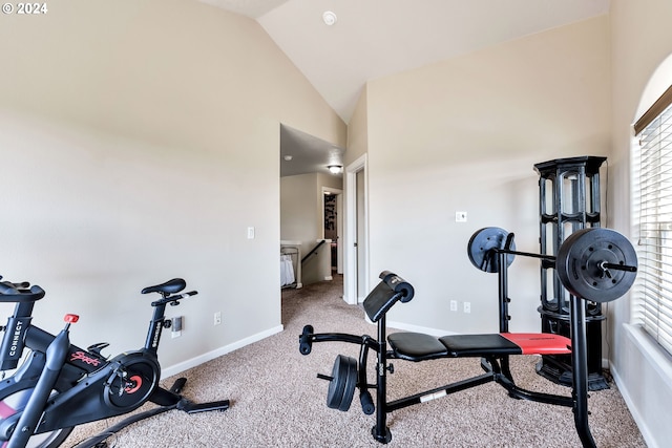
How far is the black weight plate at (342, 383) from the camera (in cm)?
151.2
